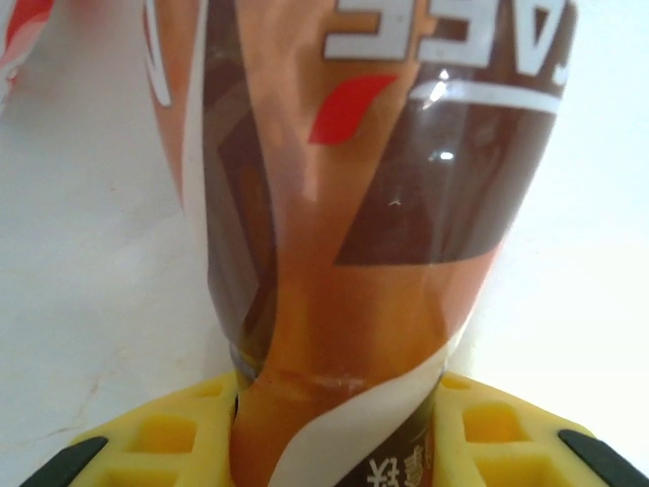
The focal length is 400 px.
**Work out how far the surface at x=372, y=404 is from the camera's viewpoint. Report lengths in mm.**
61

**Compute the depth of the surface at x=273, y=384 in camera coordinates. Report lengths in mm.**
62

**Farther one, the surface at x=361, y=386 or the surface at x=120, y=136?**
surface at x=120, y=136

**depth check: the surface at x=335, y=87 vs the surface at x=53, y=444, which is farther**
surface at x=53, y=444

